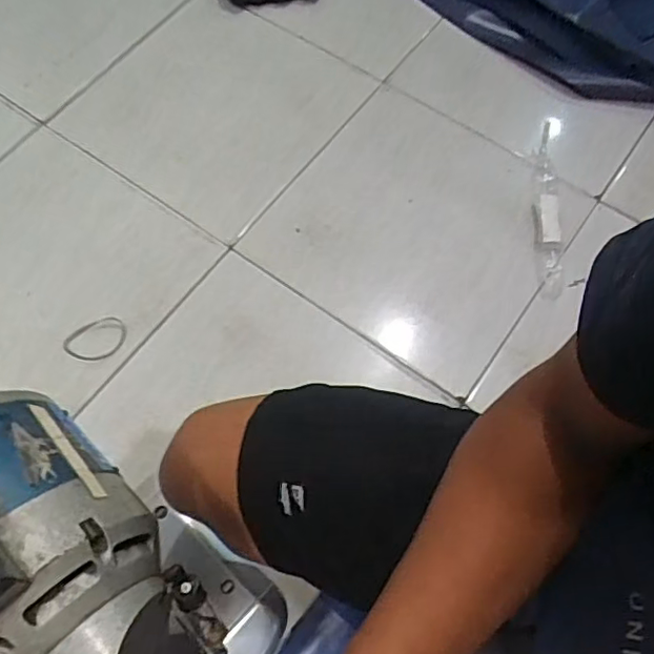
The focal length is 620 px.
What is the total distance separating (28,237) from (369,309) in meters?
0.503

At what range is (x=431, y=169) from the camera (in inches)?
39.40

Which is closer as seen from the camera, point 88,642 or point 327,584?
point 88,642

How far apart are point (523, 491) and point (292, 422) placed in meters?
0.232

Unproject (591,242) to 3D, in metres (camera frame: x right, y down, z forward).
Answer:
(0.390, -0.125, 0.913)

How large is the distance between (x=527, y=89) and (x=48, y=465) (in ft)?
3.085

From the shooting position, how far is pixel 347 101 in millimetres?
1044

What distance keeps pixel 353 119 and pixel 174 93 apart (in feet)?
1.041

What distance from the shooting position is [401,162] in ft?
3.302

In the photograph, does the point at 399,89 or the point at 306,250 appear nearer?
the point at 306,250

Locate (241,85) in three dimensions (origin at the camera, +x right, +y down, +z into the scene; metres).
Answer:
(-0.147, -0.414, 1.063)

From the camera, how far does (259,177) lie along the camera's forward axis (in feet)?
3.353

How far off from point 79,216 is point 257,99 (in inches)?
14.17

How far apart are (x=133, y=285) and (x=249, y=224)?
19.1 cm

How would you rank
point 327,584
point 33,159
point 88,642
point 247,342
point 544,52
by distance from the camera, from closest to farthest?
1. point 88,642
2. point 327,584
3. point 247,342
4. point 33,159
5. point 544,52

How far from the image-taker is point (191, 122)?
1043 millimetres

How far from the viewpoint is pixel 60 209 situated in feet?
3.007

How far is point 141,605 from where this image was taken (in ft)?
1.147

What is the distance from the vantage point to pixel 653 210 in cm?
94.4

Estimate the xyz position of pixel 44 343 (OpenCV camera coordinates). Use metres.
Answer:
(-0.379, 0.022, 0.832)

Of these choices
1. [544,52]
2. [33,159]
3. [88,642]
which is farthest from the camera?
[544,52]

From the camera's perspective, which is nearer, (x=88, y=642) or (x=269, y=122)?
(x=88, y=642)

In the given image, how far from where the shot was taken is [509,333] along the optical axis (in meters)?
0.862
